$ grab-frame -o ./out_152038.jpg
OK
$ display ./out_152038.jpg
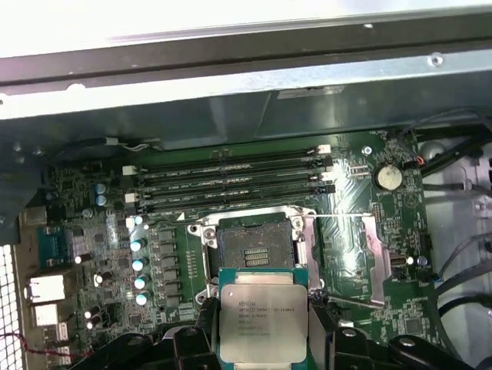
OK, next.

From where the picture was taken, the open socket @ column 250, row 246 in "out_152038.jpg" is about 24.2 cm away.
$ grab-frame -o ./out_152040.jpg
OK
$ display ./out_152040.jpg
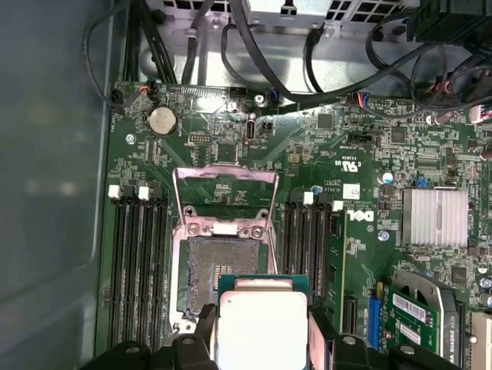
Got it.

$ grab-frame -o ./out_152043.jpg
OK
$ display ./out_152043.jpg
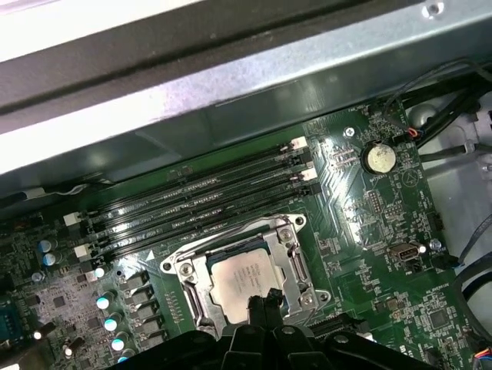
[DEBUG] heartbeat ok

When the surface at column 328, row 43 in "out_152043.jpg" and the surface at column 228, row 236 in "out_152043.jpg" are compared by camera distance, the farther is the surface at column 228, row 236 in "out_152043.jpg".
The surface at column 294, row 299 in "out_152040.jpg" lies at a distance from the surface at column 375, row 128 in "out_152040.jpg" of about 15.6 cm.
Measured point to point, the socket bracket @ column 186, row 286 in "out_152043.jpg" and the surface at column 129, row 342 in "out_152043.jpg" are 5.6 cm apart.
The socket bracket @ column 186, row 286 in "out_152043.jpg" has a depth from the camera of 20.3 cm.
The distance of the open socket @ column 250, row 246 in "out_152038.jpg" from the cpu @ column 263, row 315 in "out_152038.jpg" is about 9.5 cm.
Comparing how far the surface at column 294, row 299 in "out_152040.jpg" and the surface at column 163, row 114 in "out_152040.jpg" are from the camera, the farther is the surface at column 163, row 114 in "out_152040.jpg".
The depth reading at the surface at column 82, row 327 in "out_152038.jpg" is 23.5 cm.
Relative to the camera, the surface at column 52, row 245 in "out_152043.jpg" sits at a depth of 19.8 cm.
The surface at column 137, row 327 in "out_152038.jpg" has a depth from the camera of 24.0 cm.
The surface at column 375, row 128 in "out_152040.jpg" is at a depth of 23.7 cm.
